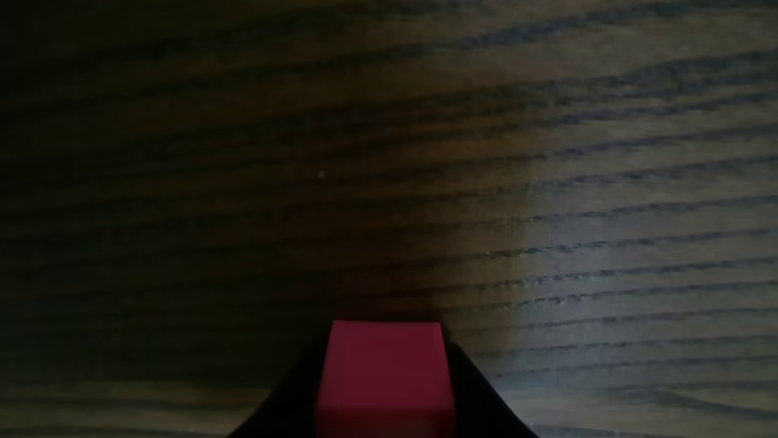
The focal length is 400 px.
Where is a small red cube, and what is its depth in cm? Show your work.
Location: (384, 389)
Edges: (321, 379), (449, 379)
Size in the image = 449 - 321 = 128 px
Real size: about 2.5 cm
Distance from the camera = focal length * real size / size in the image = 400 * 2.5 / 128 = 7.8 cm
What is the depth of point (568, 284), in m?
0.09
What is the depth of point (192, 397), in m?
0.10
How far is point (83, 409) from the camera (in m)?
0.10
